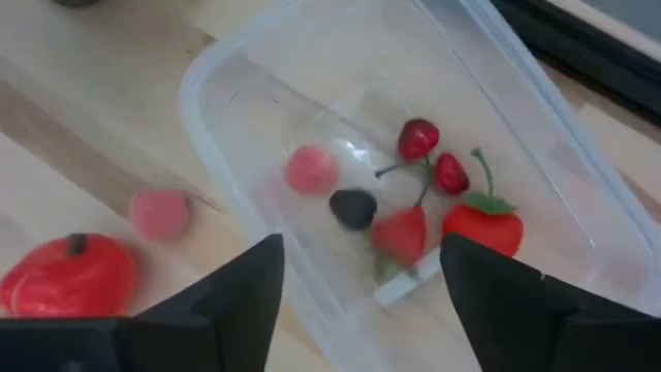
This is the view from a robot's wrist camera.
In gripper coordinates, the offset from the fingertips to the red fruit is 5.6 inches to the left, 1.7 inches down and 1.8 inches forward.
Counting only the direction the gripper points, the pink ball is ahead of the jaw tips by 4.0 inches.
The left/right gap between the gripper fingers and the strawberry measures 1.2 inches to the right.
In the gripper's forward direction, the gap from the tips to the strawberry measures 3.1 inches.
